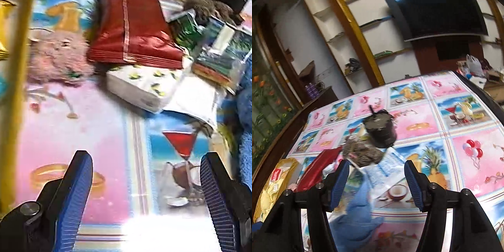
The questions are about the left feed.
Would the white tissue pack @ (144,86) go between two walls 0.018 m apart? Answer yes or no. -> no
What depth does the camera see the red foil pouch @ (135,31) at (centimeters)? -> 23.9 cm, roughly.
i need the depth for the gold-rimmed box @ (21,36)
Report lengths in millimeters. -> 198 mm.
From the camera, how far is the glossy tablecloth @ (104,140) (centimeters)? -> I'd say 20.8 cm.
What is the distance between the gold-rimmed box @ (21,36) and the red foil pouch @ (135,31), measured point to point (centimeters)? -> Close to 10.0 cm.
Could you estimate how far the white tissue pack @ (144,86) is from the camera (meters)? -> Close to 0.220 m.
